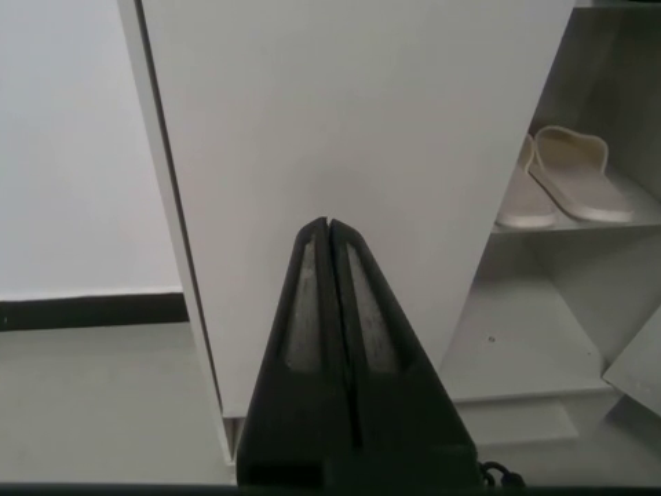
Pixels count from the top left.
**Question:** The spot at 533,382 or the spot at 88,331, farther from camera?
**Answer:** The spot at 88,331

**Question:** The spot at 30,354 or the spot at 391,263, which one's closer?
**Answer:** The spot at 391,263

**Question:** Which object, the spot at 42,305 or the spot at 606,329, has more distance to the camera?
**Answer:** The spot at 42,305

